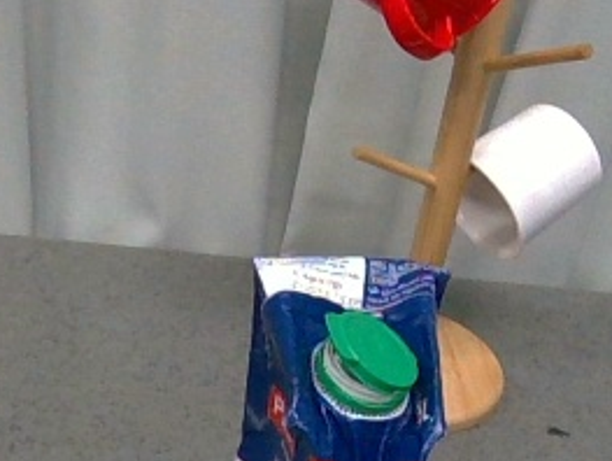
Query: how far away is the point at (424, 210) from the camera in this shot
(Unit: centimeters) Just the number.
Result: 56.8
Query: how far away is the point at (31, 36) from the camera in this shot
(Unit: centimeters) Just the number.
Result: 66.5
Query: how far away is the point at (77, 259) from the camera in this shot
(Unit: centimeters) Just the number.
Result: 70.1
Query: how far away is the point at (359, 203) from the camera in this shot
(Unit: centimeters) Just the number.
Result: 71.5
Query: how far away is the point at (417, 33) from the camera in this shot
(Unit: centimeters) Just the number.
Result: 45.1
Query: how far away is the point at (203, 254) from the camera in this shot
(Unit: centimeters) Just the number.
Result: 73.5
